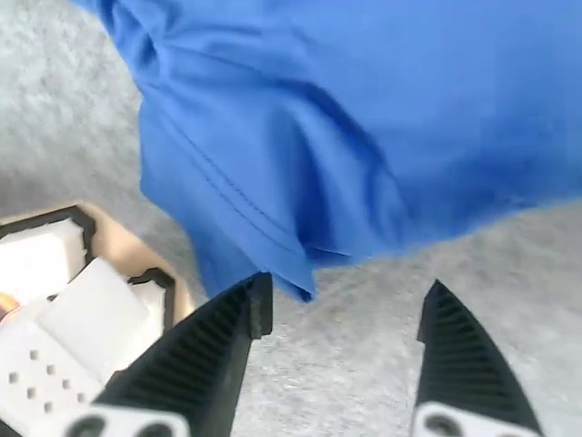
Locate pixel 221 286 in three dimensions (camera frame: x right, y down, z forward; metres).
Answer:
(-0.042, 0.036, 0.217)

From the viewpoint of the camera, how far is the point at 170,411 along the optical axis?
3.14 inches

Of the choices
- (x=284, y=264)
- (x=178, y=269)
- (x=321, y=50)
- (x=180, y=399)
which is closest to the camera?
(x=180, y=399)

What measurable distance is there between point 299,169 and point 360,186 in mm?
27

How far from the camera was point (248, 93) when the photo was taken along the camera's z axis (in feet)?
0.558

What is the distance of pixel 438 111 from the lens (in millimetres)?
164

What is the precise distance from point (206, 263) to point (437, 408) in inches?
6.20

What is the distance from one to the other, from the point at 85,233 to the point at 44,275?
0.031 meters

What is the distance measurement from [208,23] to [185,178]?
0.070 metres

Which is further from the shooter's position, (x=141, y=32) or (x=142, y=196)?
(x=142, y=196)

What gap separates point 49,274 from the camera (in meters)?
0.224

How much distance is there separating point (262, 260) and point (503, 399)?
13.6 cm

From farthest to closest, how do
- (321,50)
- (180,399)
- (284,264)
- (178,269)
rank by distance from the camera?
1. (178,269)
2. (284,264)
3. (321,50)
4. (180,399)

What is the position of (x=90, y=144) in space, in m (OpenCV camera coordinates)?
(-0.101, -0.036, 0.199)

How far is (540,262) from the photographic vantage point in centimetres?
19.0

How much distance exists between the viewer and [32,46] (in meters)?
0.179

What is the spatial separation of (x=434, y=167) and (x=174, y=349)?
127 millimetres

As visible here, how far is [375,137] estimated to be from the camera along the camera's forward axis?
6.82 inches

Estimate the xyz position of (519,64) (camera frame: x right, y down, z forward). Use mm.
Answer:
(80, -56, 150)

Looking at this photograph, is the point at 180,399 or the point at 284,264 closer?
the point at 180,399

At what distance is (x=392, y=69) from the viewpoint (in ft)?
0.522

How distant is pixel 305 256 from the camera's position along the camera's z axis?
197 mm

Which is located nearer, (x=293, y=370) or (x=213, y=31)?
(x=213, y=31)
